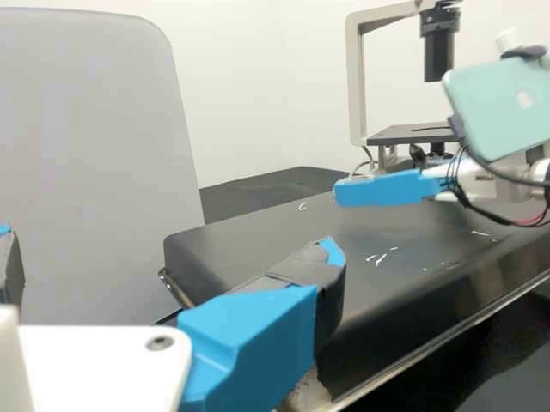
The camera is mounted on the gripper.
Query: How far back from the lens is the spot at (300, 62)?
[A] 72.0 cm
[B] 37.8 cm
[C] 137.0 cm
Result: C
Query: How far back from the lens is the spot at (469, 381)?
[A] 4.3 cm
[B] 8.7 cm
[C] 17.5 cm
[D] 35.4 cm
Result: D
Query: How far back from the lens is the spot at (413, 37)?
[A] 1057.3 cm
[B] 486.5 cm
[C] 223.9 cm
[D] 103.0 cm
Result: D
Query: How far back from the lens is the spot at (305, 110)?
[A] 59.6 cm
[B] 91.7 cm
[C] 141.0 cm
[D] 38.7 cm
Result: C
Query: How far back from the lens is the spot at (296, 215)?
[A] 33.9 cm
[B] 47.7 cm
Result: B
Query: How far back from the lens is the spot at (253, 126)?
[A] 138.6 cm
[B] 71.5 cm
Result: A
